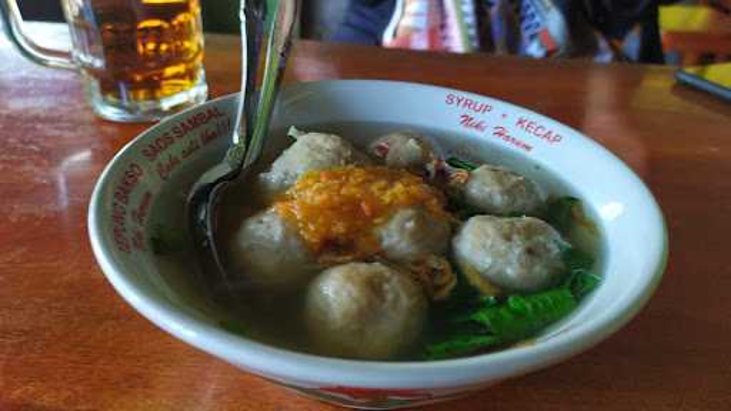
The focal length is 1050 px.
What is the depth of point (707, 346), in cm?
36.7
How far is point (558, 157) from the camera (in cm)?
40.2
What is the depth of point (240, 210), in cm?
39.1
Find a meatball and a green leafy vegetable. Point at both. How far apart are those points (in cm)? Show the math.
Meatball: at (364, 311), depth ≈ 32.3 cm
Green leafy vegetable: at (508, 311), depth ≈ 34.3 cm
Offset in the image plane ≈ 4.7 cm
Depth offset = 34.3 - 32.3 = 2.0 cm
Total distance = √(offset in the image plane² + depth offset²) = √(4.7² + 2.0²) = 5.1 cm
